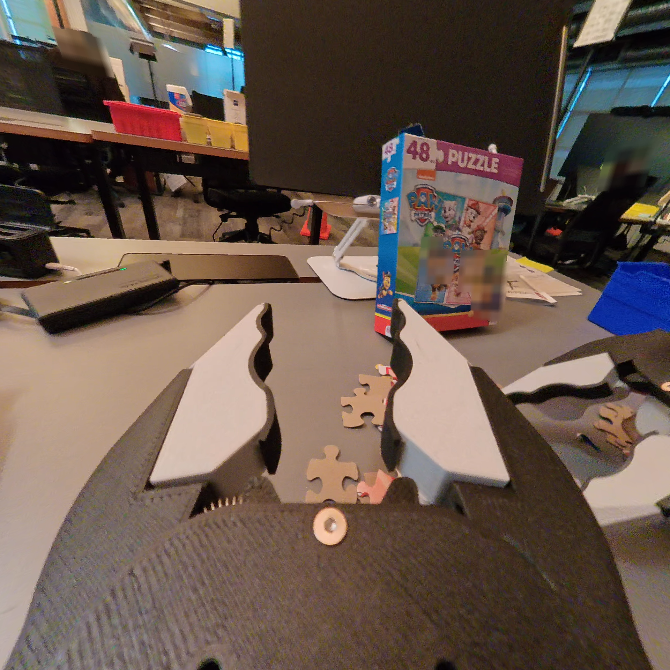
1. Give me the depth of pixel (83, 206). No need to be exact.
104 in
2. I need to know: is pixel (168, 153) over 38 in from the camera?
Yep
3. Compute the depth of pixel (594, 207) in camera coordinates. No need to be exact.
73 in
